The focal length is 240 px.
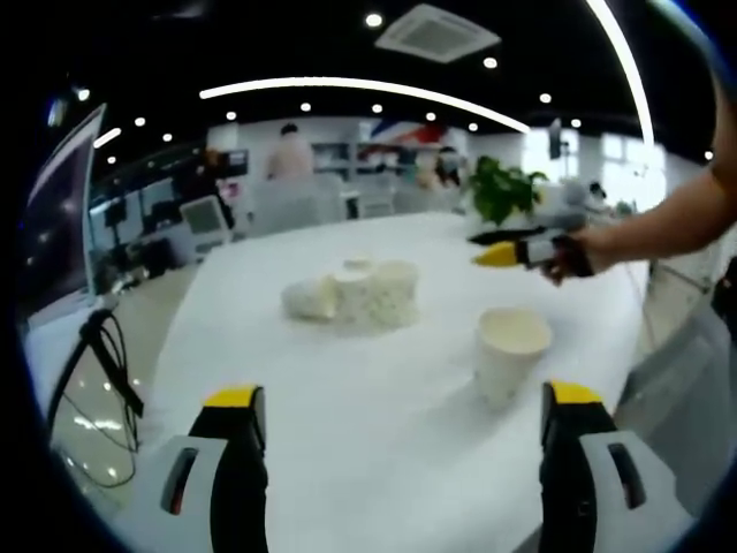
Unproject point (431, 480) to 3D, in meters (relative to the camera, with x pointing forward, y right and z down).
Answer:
(0.155, 0.032, 0.166)

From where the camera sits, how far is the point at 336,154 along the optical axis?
4650 millimetres

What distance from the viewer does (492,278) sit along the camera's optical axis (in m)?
0.530

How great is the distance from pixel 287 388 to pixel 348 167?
534.6 centimetres

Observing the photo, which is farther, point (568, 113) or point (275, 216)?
point (568, 113)

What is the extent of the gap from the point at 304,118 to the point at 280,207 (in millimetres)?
4523

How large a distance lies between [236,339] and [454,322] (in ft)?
1.158

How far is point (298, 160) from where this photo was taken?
204.3cm

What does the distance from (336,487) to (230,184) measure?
3216mm

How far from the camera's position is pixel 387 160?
16.647ft

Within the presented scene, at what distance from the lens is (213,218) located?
5.112 feet

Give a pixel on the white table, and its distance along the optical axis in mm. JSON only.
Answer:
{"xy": [346, 404], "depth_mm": 236}

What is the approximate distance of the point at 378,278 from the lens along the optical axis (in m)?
0.334

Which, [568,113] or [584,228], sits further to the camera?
[568,113]

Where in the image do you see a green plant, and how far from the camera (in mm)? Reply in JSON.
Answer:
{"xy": [504, 194], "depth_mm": 737}

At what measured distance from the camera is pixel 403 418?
0.220 metres

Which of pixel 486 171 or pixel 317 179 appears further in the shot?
pixel 317 179

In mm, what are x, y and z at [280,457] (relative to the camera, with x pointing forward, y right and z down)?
(167, -105, 162)

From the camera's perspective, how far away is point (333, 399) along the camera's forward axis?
242 millimetres
